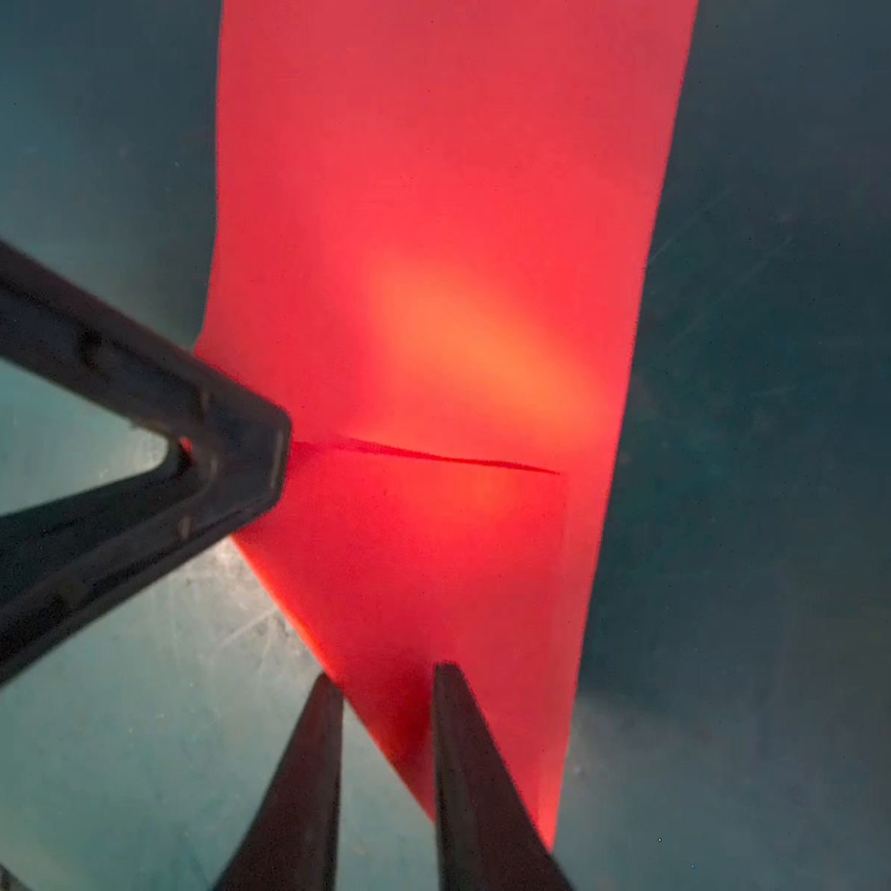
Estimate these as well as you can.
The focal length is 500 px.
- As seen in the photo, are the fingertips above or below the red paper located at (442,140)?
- In the photo, the fingertips are below the red paper located at (442,140).
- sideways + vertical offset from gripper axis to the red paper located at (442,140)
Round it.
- To line the gripper up with the red paper located at (442,140) in its own frame, it should move 2 centimeters to the right and 9 centimeters up.
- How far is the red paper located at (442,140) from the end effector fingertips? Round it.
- The fingertips are 11 centimeters from the red paper located at (442,140).
